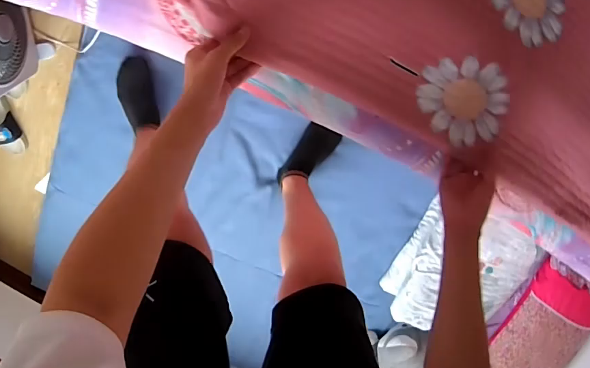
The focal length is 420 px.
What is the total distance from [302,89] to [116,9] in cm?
28.8

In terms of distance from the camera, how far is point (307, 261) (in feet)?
2.426

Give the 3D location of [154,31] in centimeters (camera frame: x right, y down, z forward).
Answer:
(-19.0, -21.6, 53.7)

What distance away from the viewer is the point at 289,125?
111.1cm

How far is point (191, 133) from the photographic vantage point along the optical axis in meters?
0.458

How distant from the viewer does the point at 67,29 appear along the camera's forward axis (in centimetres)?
95.6

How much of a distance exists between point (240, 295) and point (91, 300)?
1.102 meters

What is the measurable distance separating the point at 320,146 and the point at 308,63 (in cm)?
58.9

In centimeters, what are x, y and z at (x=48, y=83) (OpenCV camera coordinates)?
(-70.4, -29.6, 103.5)

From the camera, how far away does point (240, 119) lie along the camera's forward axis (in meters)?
1.070

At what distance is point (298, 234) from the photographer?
2.734ft

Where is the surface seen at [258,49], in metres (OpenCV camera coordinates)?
(-0.045, -0.180, 0.542)

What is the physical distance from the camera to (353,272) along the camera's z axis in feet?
4.454

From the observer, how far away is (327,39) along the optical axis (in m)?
0.532

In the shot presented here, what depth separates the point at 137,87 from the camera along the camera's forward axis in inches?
37.80
